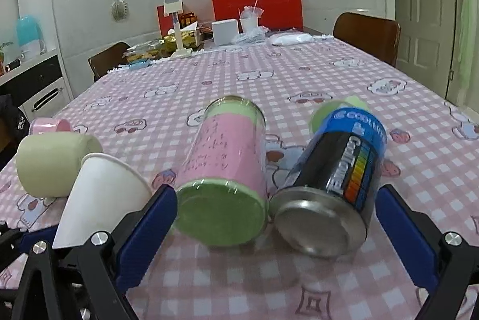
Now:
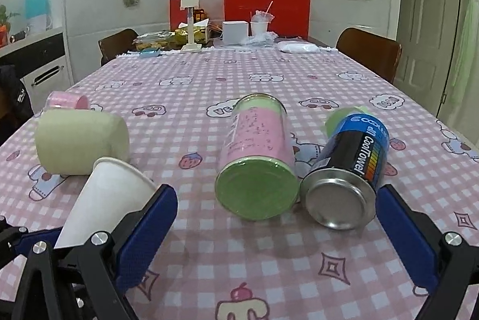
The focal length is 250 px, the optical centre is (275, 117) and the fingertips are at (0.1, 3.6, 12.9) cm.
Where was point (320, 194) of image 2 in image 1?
[290, 219]
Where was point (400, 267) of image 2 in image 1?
[401, 297]
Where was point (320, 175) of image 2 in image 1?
[287, 197]
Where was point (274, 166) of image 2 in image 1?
[230, 189]
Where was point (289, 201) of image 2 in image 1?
[258, 225]
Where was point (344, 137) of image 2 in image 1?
[324, 141]
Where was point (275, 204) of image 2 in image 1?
[241, 230]
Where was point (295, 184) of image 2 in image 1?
[260, 206]
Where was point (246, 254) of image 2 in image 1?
[212, 288]
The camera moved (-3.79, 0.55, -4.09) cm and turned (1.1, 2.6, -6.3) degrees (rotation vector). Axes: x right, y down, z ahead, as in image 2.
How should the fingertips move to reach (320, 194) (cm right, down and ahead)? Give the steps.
Match in image 1: (290, 219)
Lens distortion: small
Without the rotation = (290, 219) rotated by (-1.1, -2.6, 6.3) degrees = (267, 225)
Shift in x = 267 - 320 = -53 px
Pixels from centre = 267 - 275 = -8 px
Depth = (focal length * move right - pixels from centre * move ahead) / shift = (250 * (-3.79) - (-8) * (-4.09)) / (-53) = (-947.5 - 32.72) / (-53) = -980.22 / (-53) = 18.5 cm
Right of the camera ≈ 3.5 cm
Down from the camera ≈ 6.0 cm
Offset = (right, down, depth) - fingertips = (3.5, 6.0, 18.5) - (0.1, 3.6, 12.9) = (3.4, 2.4, 5.6) cm
Between the fingers? no
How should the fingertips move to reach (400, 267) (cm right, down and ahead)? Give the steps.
Match in image 1: (401, 297)
Lens distortion: too large to triangulate
Depth ≈ 15.3 cm
Right of the camera ≈ 9.9 cm
Down from the camera ≈ 11.9 cm
Offset = (right, down, depth) - fingertips = (9.9, 11.9, 15.3) - (0.1, 3.6, 12.9) = (9.8, 8.3, 2.4) cm
Between the fingers? no
